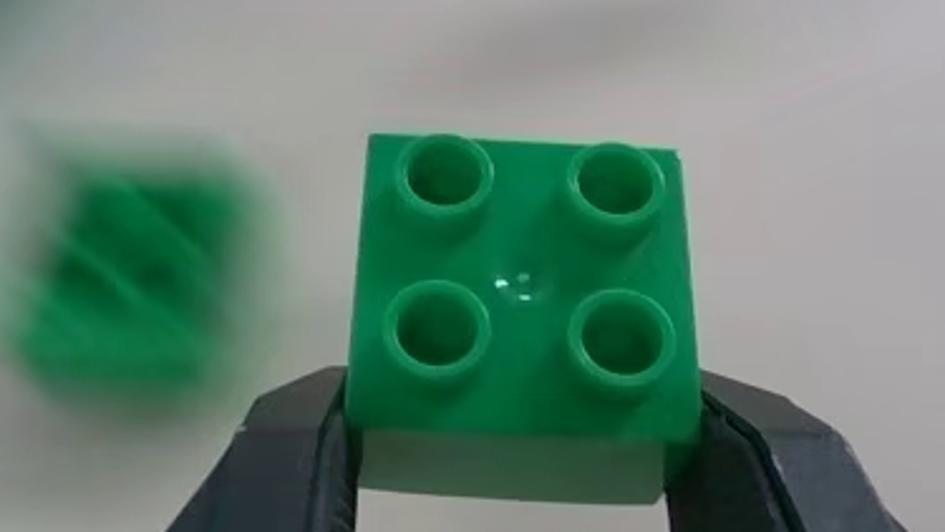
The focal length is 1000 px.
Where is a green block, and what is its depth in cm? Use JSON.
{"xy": [525, 323], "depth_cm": 9.1}
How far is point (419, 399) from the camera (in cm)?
8.9
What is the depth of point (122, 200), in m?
0.162
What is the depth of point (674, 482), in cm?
9.5
